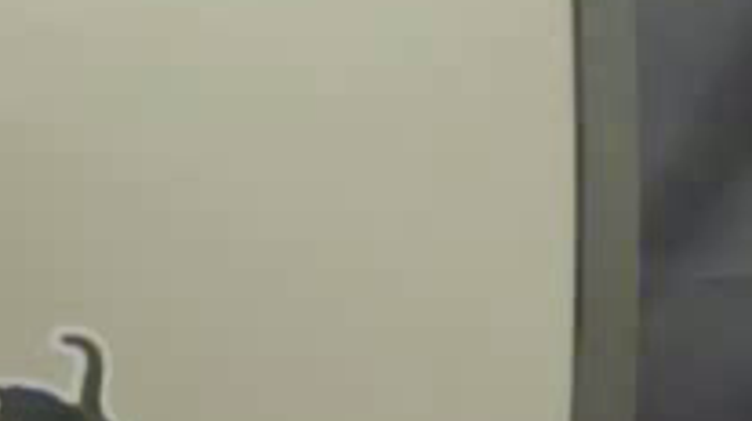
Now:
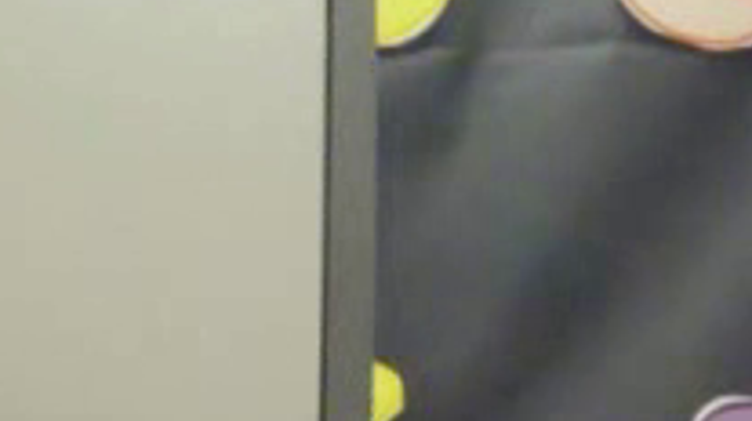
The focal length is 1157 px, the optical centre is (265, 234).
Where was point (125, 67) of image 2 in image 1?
out of view
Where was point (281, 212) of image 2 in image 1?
out of view
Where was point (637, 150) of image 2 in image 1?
out of view
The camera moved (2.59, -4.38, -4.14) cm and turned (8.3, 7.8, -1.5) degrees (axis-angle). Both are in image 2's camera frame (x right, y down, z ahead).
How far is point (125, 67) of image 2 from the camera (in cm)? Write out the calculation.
In image 1: out of view, so can't triangulate
Depth by eye ≈ 38.9 cm
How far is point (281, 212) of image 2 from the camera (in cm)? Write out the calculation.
In image 1: out of view, so can't triangulate
Depth by eye ≈ 38.0 cm
